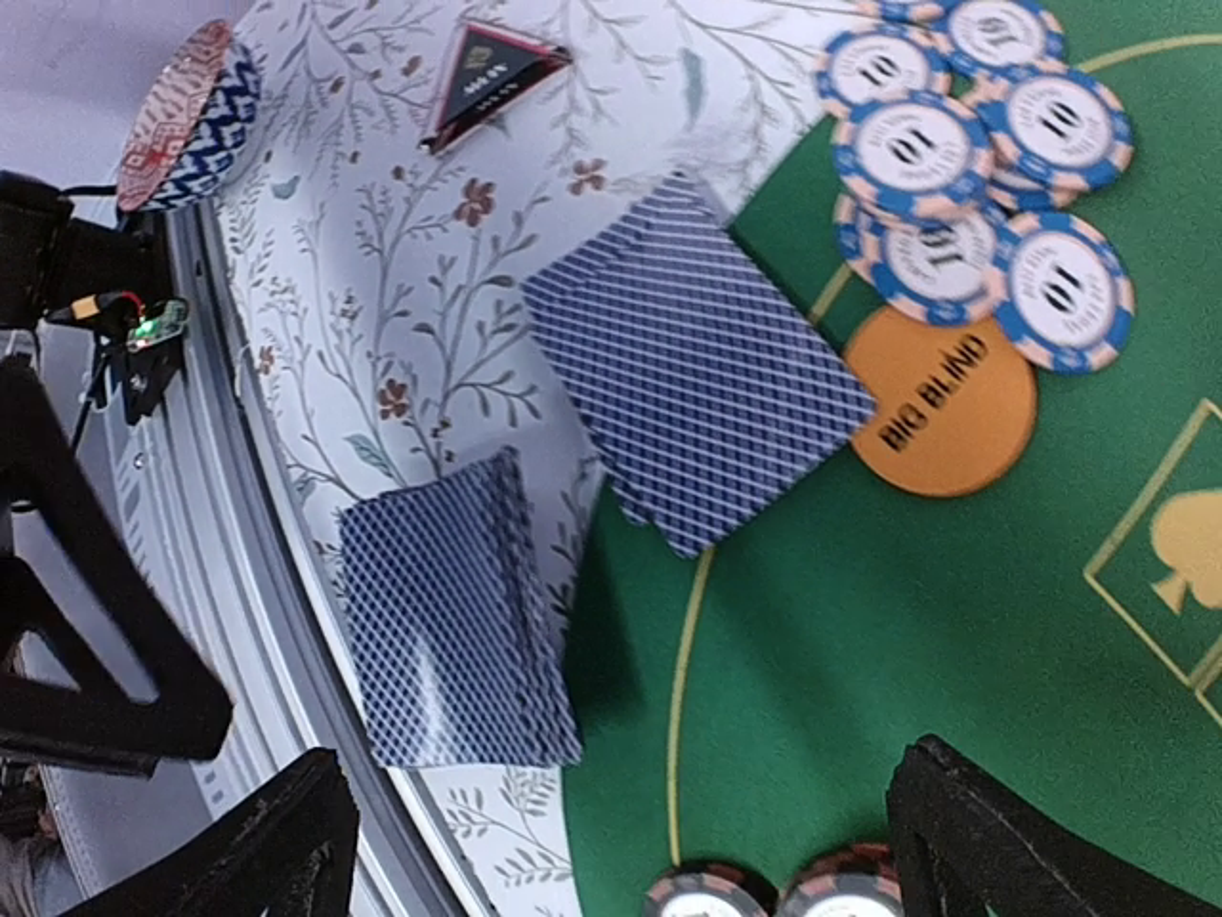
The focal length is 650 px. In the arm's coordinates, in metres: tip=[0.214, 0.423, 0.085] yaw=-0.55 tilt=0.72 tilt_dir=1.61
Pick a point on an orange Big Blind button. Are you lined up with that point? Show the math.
Orange Big Blind button: at (951, 425)
Spot straight below the gripper: (745, 691)
Error right in the image ≈ 0.055 m
Error up in the image ≈ 0.063 m
Image right, in the arm's axes = (cos(yaw), sin(yaw)) = (cos(-0.55), sin(-0.55)) = (0.853, -0.523)
Image up, in the arm's axes = (-sin(yaw), cos(yaw)) = (0.523, 0.853)
Move = error right × image right + error up × image up = 0.055 × (0.853, -0.523) + 0.063 × (0.523, 0.853) = (0.080, 0.025) m
Target = tip + move = (0.214, 0.423) + (0.080, 0.025) = (0.294, 0.448) m
Length of the move = √(0.080² + 0.025²) = 0.084 m
Lined up (within 0.02 m)? 0.084 ≥ 0.02, so no
